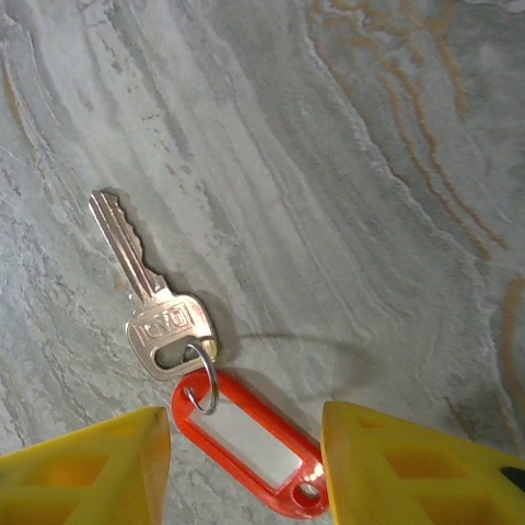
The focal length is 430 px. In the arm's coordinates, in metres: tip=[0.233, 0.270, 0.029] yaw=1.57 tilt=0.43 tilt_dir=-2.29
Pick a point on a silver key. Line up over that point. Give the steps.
Silver key: pixel (152, 304)
Going straight down, the gripper lands at: (264, 395)
Error right in the image ≈ -0.029 m
Error up in the image ≈ 0.022 m
Image right, in the arm's axes = (cos(yaw), sin(yaw)) = (cos(1.57), sin(1.57)) = (0.001, 1.000)
Image up, in the arm's axes = (-sin(yaw), cos(yaw)) = (-1.000, 0.001)
Move = error right * image right + error up * image up = -0.029 * (0.001, 1.000) + 0.022 * (-1.000, 0.001) = (-0.022, -0.029) m
New position = tip + move = (0.233, 0.270) + (-0.022, -0.029) = (0.211, 0.241) m
Distance to move = sqrt((-0.022)^2 + (-0.029)^2) = 0.036 m
Lined up before moving (within 0.02 m)? 0.036 >= 0.02, so no
